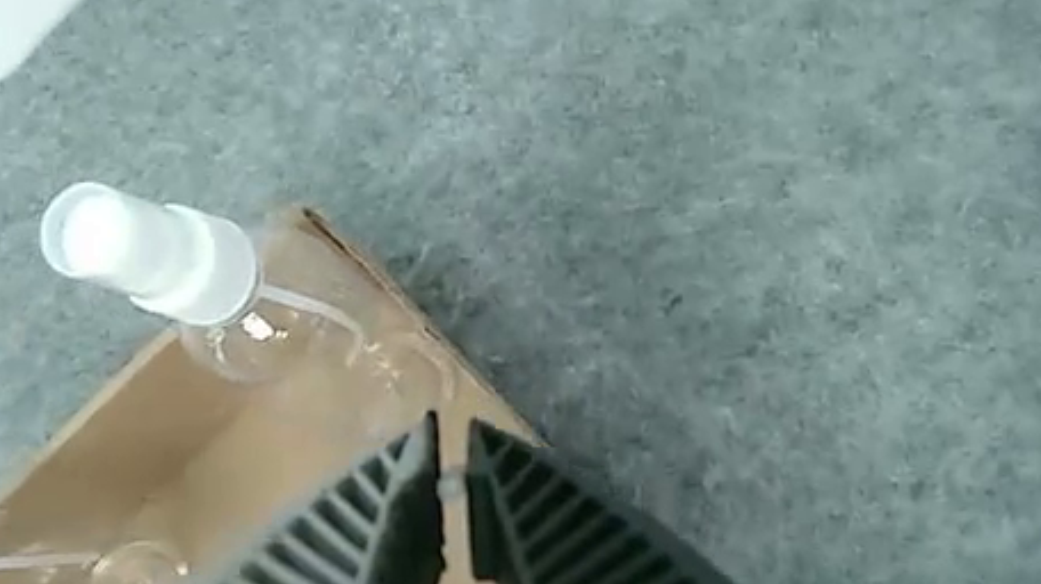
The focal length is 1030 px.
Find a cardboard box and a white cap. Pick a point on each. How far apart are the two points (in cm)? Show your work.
Cardboard box: at (183, 455), depth ≈ 31.2 cm
White cap: at (183, 261), depth ≈ 21.7 cm
Difference across the image ≈ 6.4 cm
Depth difference = 31.2 − 21.7 = 9.5 cm
Total distance = √(difference across the image² + depth difference²) = √(6.4² + 9.5²) = 11.5 cm
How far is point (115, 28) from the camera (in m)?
0.348
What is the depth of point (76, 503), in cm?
30.8
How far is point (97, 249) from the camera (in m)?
0.202
